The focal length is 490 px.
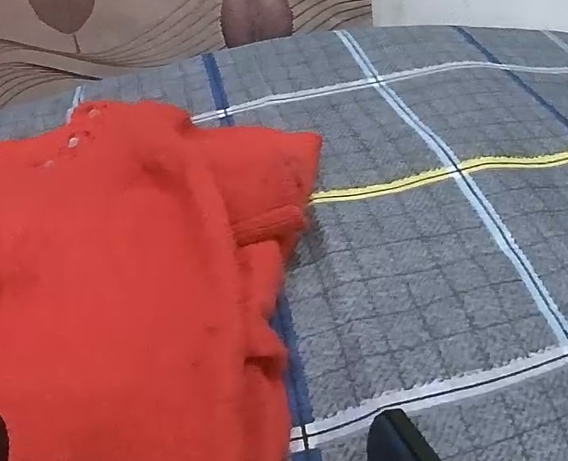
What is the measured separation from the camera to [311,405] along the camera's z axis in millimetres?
147

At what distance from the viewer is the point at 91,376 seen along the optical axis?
0.15m

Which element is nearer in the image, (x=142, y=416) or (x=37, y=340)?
(x=142, y=416)

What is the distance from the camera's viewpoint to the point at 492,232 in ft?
0.66

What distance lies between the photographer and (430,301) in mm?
175

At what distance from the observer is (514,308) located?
0.17 metres

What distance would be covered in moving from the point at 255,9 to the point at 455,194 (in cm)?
23.3

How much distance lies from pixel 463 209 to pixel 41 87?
33.4 cm

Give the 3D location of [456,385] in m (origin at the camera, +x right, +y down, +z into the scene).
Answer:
(0.058, 0.048, 0.147)

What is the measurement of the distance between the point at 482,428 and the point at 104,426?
118 millimetres

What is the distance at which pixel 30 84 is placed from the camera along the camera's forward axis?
1.168 ft

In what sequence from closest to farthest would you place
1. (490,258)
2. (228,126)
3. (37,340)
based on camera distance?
1. (37,340)
2. (490,258)
3. (228,126)

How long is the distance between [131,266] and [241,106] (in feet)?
0.53

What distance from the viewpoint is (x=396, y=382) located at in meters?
0.15

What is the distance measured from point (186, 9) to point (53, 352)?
29.0 cm

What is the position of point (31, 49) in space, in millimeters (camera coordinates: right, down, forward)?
(-194, -151, 335)

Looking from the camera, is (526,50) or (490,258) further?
(526,50)

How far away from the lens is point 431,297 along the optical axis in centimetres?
17.7

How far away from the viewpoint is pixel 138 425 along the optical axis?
5.21 inches

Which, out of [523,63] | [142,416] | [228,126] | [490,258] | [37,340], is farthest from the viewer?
[523,63]

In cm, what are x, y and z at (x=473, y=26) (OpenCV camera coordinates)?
(17.1, -17.8, 38.0)

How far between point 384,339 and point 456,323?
0.092 ft

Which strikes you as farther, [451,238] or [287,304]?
[451,238]
